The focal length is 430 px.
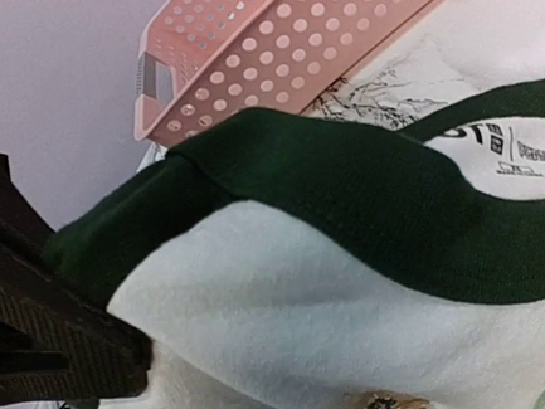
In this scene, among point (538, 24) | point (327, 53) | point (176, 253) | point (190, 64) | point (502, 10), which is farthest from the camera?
point (190, 64)

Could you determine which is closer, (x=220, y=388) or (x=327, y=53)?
(x=220, y=388)

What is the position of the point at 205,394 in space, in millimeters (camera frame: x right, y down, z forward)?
(-14, 38, 81)

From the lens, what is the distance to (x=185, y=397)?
0.261 feet

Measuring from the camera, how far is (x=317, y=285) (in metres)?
0.076

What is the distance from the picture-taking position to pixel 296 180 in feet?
0.262

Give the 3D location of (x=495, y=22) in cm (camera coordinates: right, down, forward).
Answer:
(12.9, -11.1, 21.5)

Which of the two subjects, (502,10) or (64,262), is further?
(502,10)

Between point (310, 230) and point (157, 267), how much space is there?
1.08 inches

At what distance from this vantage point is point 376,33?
26.7cm

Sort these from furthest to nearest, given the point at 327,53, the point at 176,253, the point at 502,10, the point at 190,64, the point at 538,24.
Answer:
the point at 190,64, the point at 327,53, the point at 502,10, the point at 538,24, the point at 176,253

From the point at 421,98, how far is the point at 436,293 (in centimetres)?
18.0

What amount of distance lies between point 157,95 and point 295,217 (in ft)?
0.959

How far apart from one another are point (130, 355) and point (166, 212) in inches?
1.16

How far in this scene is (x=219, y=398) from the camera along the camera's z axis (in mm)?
83

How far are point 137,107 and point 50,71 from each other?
21.3 centimetres

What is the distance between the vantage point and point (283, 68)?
0.895ft

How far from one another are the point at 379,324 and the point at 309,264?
2.1cm

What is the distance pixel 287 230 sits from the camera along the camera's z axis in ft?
0.245

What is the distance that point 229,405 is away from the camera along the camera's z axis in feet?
0.279

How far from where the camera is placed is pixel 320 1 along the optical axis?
24.2cm

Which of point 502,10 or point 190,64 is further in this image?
point 190,64

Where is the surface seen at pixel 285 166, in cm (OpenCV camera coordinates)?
(0.2, -0.7, 8.5)
